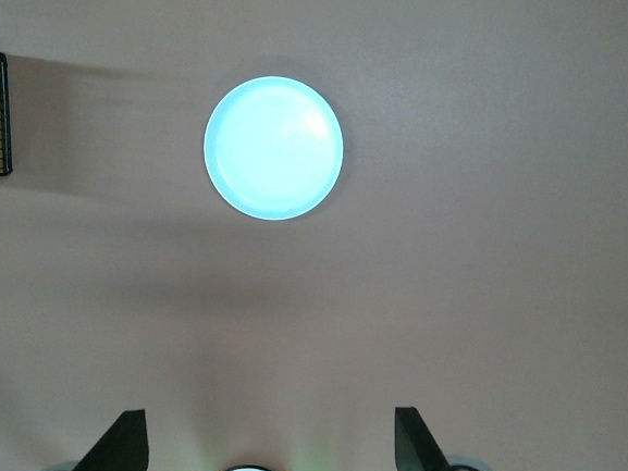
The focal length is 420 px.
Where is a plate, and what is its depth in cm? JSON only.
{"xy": [272, 138], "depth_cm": 56.2}
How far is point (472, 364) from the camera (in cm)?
64.3
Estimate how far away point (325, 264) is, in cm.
60.9
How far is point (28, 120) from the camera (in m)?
0.57
